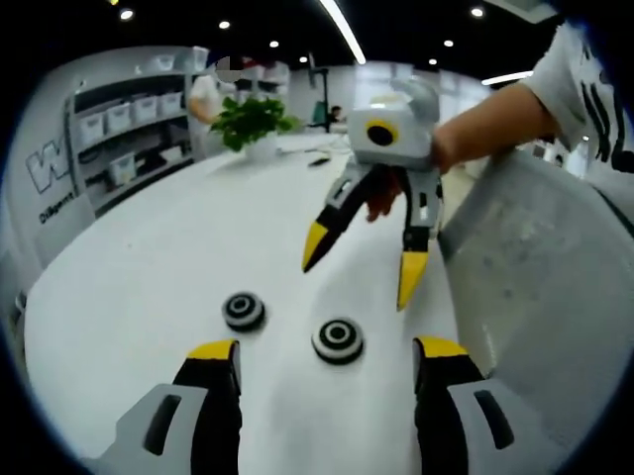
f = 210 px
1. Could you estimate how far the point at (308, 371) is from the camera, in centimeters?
15.2 centimeters
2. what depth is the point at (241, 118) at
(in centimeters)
65.8 centimeters
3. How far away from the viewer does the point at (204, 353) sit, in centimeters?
8.2 centimeters
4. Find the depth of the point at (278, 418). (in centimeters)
11.6 centimeters
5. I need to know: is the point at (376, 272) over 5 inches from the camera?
Yep
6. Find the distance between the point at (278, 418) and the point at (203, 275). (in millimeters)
206 millimeters
